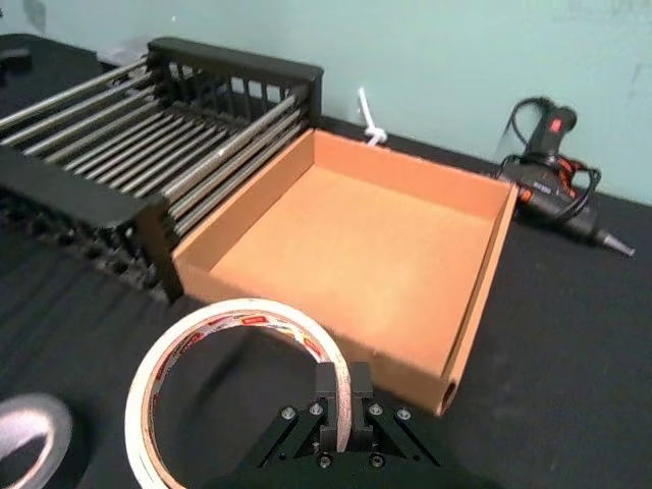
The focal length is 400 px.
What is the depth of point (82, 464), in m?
0.21
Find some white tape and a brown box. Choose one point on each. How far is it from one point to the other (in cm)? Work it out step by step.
White tape: at (259, 313), depth ≈ 19.5 cm
Brown box: at (377, 239), depth ≈ 34.0 cm
Gap in the image plane ≈ 8.5 cm
Depth gap = 34.0 - 19.5 = 14.5 cm
Total distance = √(gap in the image plane² + depth gap²) = √(8.5² + 14.5²) = 16.8 cm
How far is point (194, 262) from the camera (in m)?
0.29
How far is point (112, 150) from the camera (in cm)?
41.9
